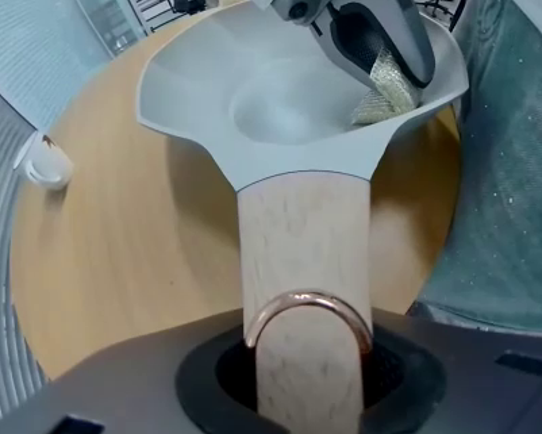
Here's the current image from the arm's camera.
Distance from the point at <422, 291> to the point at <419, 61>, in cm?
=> It comes to 17.4 centimeters.
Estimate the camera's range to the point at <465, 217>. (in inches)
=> 4.9 inches from the camera.
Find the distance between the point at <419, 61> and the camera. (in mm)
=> Depth: 98 millimeters.
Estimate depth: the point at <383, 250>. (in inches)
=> The point at <383, 250> sits about 5.6 inches away.
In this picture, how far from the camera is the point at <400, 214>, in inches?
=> The depth is 5.8 inches.
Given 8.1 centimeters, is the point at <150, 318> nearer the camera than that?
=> No
